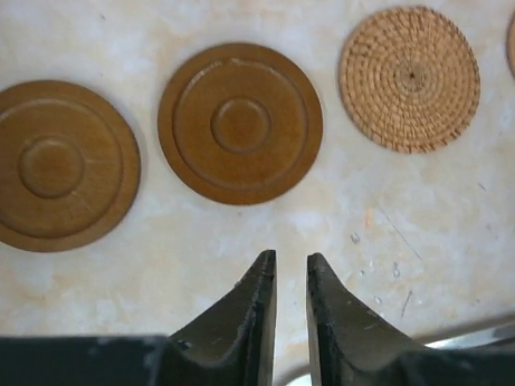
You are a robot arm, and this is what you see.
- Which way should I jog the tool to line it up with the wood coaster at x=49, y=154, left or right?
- left
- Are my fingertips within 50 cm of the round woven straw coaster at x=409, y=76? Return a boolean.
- true
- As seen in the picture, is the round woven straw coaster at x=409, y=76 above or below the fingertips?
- above
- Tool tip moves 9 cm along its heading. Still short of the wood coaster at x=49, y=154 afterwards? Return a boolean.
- true
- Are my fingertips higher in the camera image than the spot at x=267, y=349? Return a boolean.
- true
